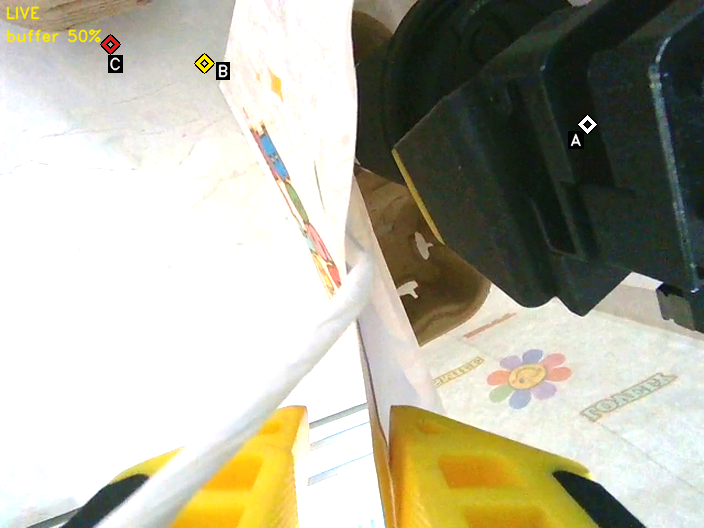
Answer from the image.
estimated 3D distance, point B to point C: 5.6 centimeters
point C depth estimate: 26.5 centimeters
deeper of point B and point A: point B
